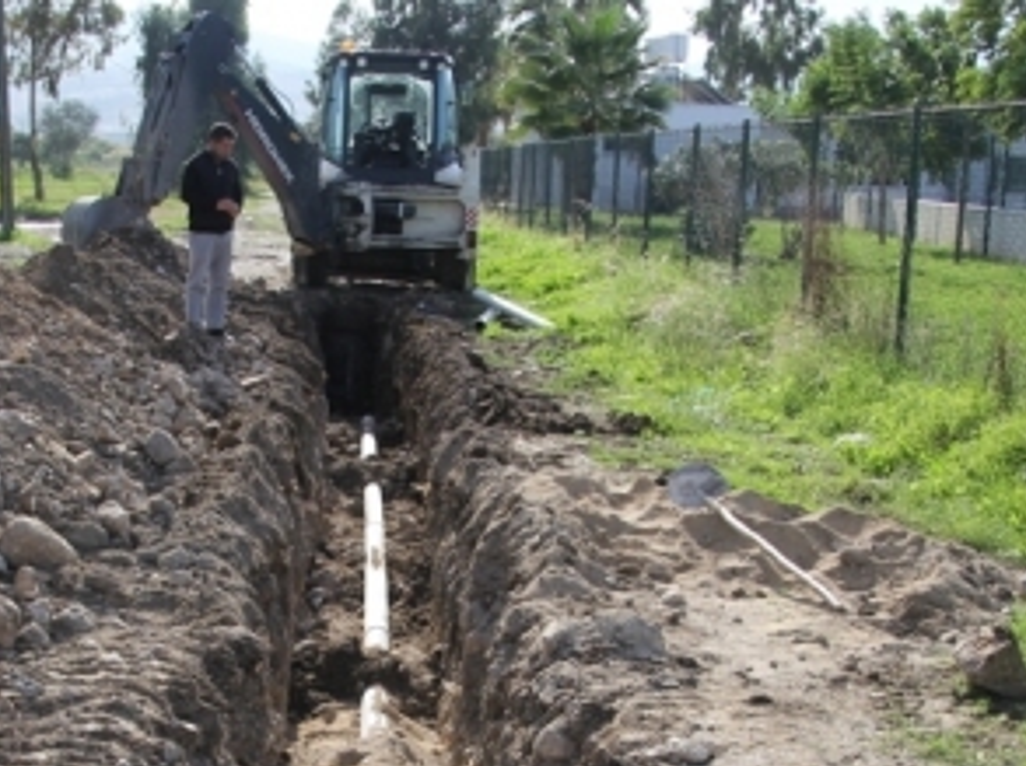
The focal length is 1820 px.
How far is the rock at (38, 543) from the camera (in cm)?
737.1
